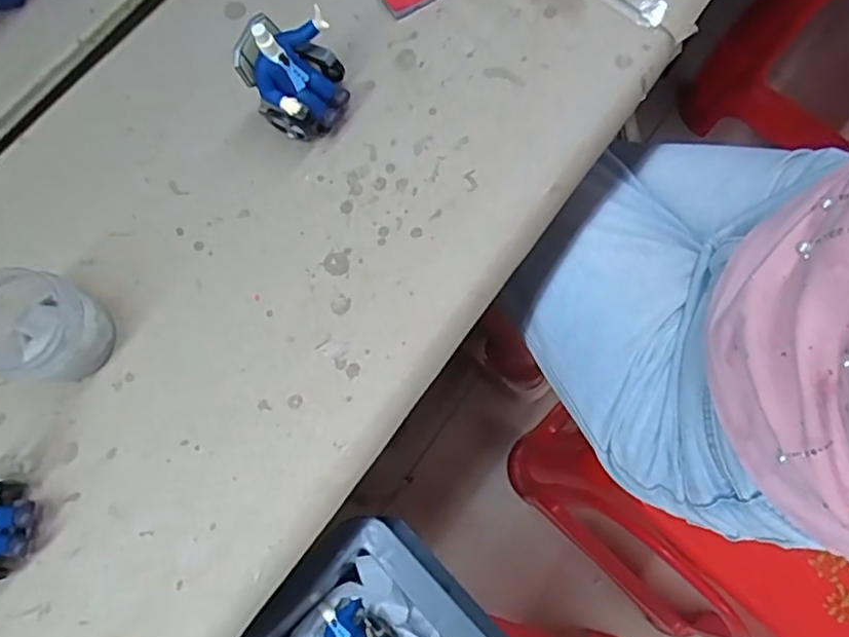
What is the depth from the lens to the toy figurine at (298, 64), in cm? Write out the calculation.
Opposite edges: (260, 13), (306, 140)
Real size across the view ≈ 7.3 cm
Size in the image = sqrt((306 - 260)^2 + (140 - 13)^2) = 135 px
Focal length ≈ 630 px
Depth = focal length * real size / size in the image = 630 * 7.3 / 135 = 34.1 cm
